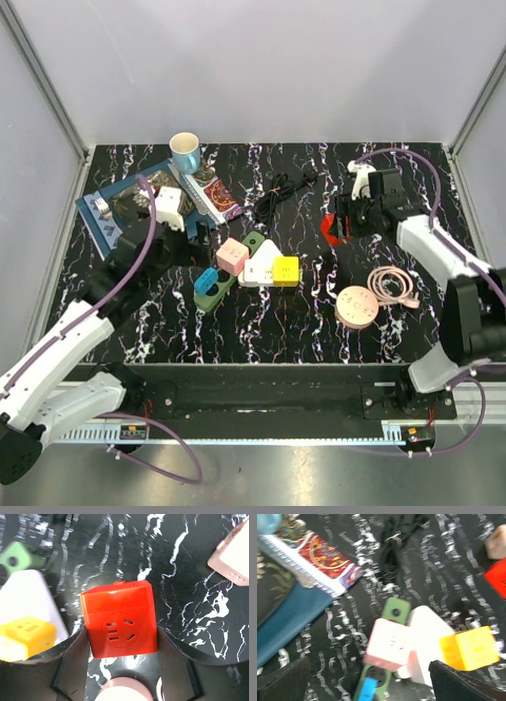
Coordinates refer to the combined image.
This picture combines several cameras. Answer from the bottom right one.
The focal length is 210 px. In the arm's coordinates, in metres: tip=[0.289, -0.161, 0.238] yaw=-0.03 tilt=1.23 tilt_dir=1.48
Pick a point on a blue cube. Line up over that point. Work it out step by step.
Blue cube: pixel (362, 698)
Going straight down, the gripper lands at: (351, 694)
Gap right in the picture ≈ 0.009 m
Gap up in the picture ≈ -0.014 m
Picture right, in the arm's axes = (cos(yaw), sin(yaw)) = (cos(-0.03), sin(-0.03)) = (1.000, -0.030)
Picture up, in the arm's axes = (-sin(yaw), cos(yaw)) = (0.030, 1.000)
Move = gap right × picture right + gap up × picture up = 0.009 × (1.000, -0.030) + (-0.014) × (0.030, 1.000) = (0.009, -0.014) m
Target = tip + move = (0.289, -0.161) + (0.009, -0.014) = (0.298, -0.175) m
Length of the move = √(0.009² + (-0.014)²) = 0.017 m
Already lined up (within 0.02 m)? 0.017 < 0.02, so yes
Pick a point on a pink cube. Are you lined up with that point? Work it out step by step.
Pink cube: pixel (388, 644)
Going straight down, the gripper lands at: (351, 694)
Gap right in the picture ≈ 0.045 m
Gap up in the picture ≈ 0.063 m
Picture right, in the arm's axes = (cos(yaw), sin(yaw)) = (cos(-0.03), sin(-0.03)) = (1.000, -0.030)
Picture up, in the arm's axes = (-sin(yaw), cos(yaw)) = (0.030, 1.000)
Move = gap right × picture right + gap up × picture up = 0.045 × (1.000, -0.030) + 0.063 × (0.030, 1.000) = (0.047, 0.062) m
Target = tip + move = (0.289, -0.161) + (0.047, 0.062) = (0.336, -0.099) m
Length of the move = √(0.047² + 0.062²) = 0.078 m
Lined up (within 0.02 m)? 0.078 ≥ 0.02, so no
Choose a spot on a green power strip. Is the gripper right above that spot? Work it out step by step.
Green power strip: pixel (394, 611)
Going straight down, the gripper lands at: (351, 694)
Gap right in the picture ≈ 0.073 m
Gap up in the picture ≈ 0.150 m
Picture right, in the arm's axes = (cos(yaw), sin(yaw)) = (cos(-0.03), sin(-0.03)) = (1.000, -0.030)
Picture up, in the arm's axes = (-sin(yaw), cos(yaw)) = (0.030, 1.000)
Move = gap right × picture right + gap up × picture up = 0.073 × (1.000, -0.030) + 0.150 × (0.030, 1.000) = (0.077, 0.148) m
Target = tip + move = (0.289, -0.161) + (0.077, 0.148) = (0.366, -0.013) m
Length of the move = √(0.077² + 0.148²) = 0.167 m
Lined up (within 0.02 m)? 0.167 ≥ 0.02, so no
